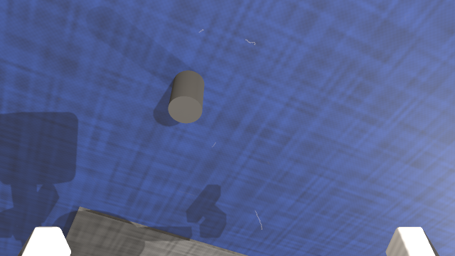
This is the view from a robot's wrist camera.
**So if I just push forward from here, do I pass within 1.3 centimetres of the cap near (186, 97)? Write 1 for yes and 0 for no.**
0

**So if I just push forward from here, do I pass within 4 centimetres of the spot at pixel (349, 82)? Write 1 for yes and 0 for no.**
0

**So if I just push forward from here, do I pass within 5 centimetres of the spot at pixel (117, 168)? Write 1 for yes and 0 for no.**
0

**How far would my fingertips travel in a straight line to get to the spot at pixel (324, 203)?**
around 194 millimetres

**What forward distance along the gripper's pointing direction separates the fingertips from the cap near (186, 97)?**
around 94 millimetres

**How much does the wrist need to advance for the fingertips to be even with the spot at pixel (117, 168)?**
around 121 millimetres

